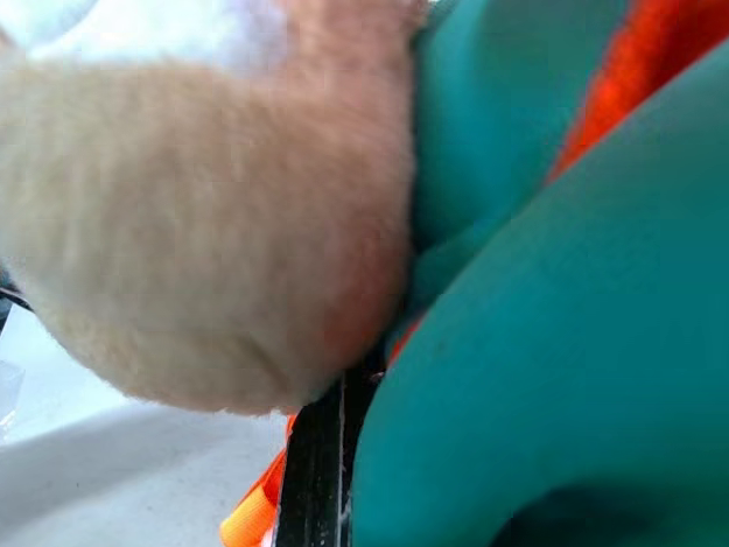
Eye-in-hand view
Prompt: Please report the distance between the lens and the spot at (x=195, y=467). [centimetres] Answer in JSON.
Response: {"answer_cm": 30.1}

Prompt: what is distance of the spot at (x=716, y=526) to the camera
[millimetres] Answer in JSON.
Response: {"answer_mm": 46}

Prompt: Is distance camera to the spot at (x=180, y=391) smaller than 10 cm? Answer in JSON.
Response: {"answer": true}

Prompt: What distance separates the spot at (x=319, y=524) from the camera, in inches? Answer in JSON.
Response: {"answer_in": 2.4}

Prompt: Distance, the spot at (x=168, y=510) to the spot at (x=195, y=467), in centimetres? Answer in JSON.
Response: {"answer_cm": 3.0}

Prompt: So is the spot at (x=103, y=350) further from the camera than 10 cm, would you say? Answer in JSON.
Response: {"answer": false}

